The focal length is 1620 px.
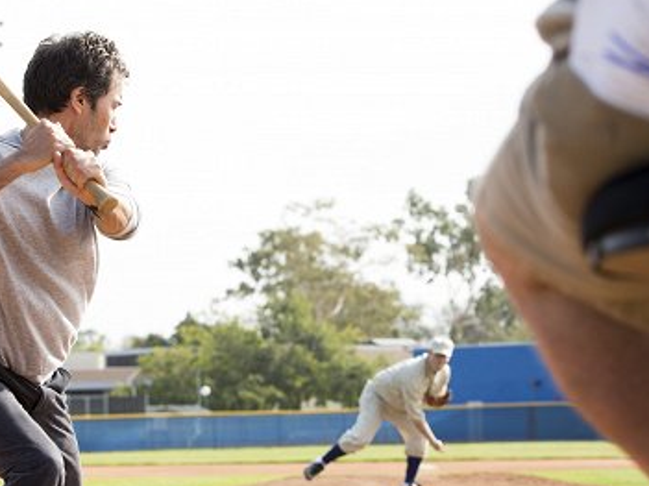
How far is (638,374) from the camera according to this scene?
2.09m

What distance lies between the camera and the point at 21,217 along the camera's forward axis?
511 cm

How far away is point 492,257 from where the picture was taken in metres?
2.16

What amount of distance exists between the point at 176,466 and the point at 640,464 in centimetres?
3075

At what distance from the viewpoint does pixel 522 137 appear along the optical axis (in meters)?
1.93

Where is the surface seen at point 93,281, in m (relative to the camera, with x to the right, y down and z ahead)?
(-0.75, 0.13, 5.29)

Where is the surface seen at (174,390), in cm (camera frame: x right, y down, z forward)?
(-712, 704, 7696)

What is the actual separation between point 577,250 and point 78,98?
3.56m

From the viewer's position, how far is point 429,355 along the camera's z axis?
19.8 metres

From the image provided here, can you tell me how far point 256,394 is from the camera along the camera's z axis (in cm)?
7373

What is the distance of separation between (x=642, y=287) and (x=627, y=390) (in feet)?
0.80

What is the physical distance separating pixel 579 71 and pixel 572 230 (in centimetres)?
24

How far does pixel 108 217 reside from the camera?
16.2ft

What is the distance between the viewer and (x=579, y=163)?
70.1 inches

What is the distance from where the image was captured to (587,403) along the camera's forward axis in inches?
84.3

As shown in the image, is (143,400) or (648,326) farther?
(143,400)

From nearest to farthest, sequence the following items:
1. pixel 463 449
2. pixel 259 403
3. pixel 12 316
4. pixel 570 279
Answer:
1. pixel 570 279
2. pixel 12 316
3. pixel 463 449
4. pixel 259 403

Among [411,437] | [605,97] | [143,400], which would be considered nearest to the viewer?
[605,97]

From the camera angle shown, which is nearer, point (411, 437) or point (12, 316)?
point (12, 316)

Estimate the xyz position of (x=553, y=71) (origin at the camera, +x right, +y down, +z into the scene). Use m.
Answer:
(0.26, -0.19, 1.83)

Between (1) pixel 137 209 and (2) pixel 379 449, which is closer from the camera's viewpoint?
(1) pixel 137 209

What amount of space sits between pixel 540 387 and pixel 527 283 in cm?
5365

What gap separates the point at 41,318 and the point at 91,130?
2.16ft
